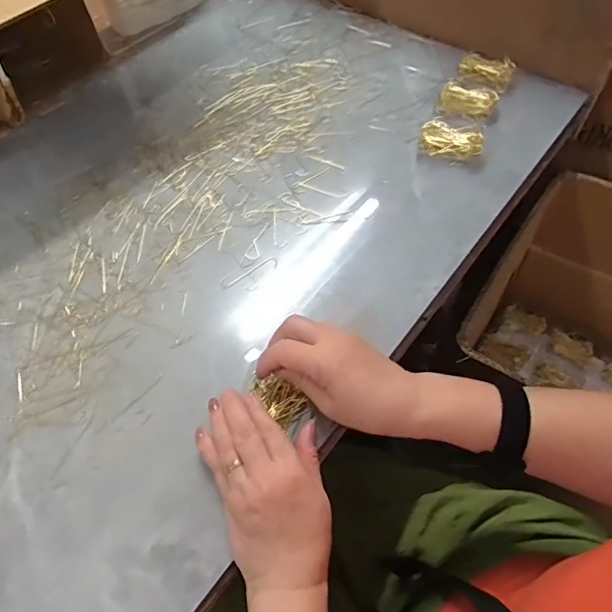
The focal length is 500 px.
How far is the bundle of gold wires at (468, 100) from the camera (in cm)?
63.1
